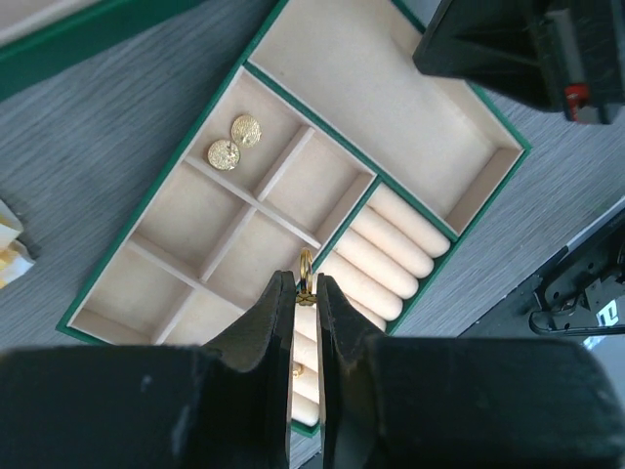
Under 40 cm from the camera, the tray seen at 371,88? yes
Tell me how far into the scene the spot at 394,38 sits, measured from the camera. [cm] about 19.8 cm
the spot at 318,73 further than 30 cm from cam no
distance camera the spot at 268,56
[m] about 0.184 m
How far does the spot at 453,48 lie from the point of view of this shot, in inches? about 6.5 in
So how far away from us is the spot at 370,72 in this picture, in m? about 0.199 m
